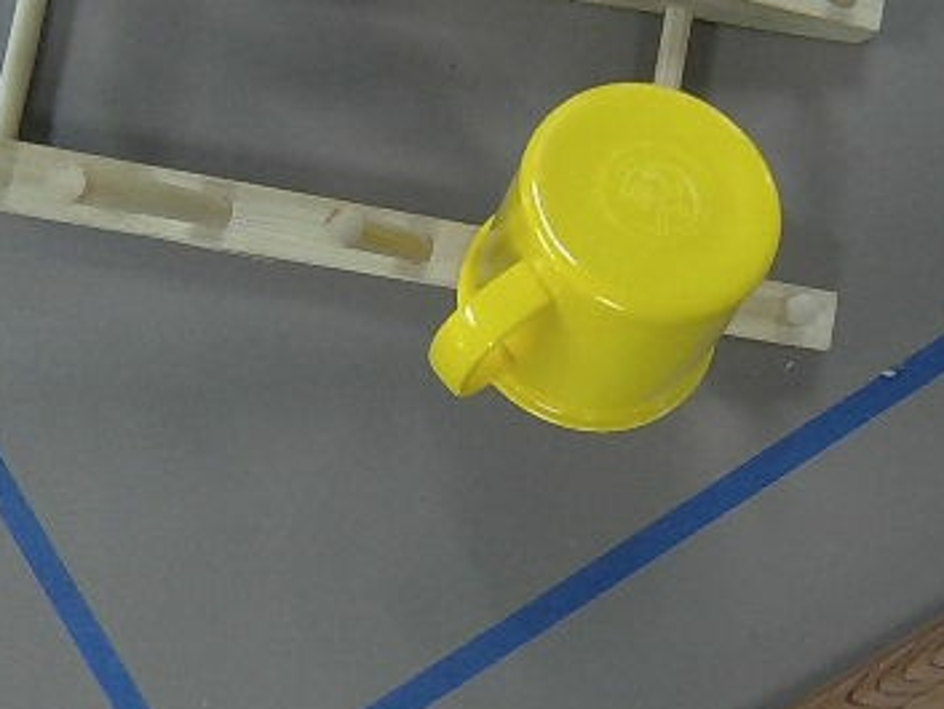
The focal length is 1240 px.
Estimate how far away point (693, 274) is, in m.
0.292
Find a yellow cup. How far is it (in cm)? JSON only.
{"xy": [608, 258], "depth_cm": 28.9}
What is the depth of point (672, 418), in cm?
39.9
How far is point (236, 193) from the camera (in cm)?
34.7
